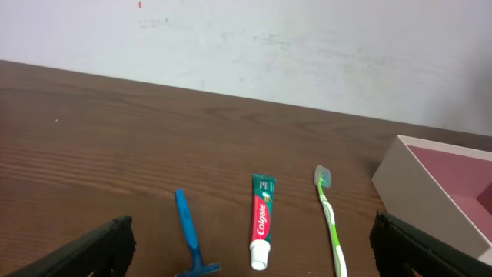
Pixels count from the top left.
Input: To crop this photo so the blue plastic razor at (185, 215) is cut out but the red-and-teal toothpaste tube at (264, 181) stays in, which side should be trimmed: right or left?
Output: Left
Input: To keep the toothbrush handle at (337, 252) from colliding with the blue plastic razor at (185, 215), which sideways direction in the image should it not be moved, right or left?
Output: Left
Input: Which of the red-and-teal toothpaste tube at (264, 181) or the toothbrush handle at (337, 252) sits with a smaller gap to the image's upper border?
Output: The red-and-teal toothpaste tube
